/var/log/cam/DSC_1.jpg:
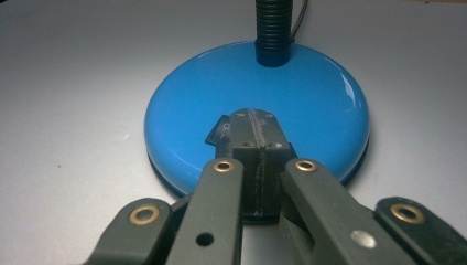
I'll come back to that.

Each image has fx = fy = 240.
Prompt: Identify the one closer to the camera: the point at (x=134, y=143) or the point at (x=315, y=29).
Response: The point at (x=134, y=143)

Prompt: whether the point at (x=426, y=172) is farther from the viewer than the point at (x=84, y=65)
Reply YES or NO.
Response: NO

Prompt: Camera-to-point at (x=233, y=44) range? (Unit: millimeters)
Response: 181 millimetres

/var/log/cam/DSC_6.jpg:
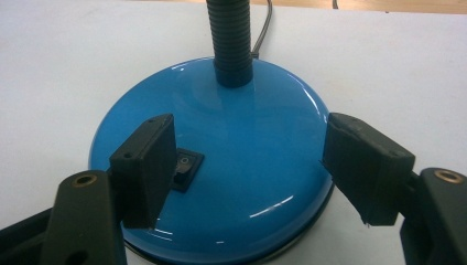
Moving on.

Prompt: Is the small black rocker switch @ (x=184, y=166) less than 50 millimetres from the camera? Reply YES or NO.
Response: NO

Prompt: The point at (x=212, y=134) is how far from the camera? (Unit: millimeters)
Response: 124 millimetres

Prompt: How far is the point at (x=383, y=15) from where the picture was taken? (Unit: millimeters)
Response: 250 millimetres

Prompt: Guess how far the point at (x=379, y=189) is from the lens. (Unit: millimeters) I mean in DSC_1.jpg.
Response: 125 millimetres

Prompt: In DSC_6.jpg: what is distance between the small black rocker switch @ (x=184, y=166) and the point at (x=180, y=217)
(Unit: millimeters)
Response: 23 millimetres

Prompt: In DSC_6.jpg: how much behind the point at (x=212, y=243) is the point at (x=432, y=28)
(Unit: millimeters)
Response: 133 millimetres

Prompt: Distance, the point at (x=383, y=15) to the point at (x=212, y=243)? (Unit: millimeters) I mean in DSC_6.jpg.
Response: 282 millimetres

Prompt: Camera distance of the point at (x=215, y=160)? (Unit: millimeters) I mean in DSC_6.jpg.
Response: 114 millimetres

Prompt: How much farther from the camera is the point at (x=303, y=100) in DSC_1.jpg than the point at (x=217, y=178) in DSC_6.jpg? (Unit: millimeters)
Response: 29 millimetres

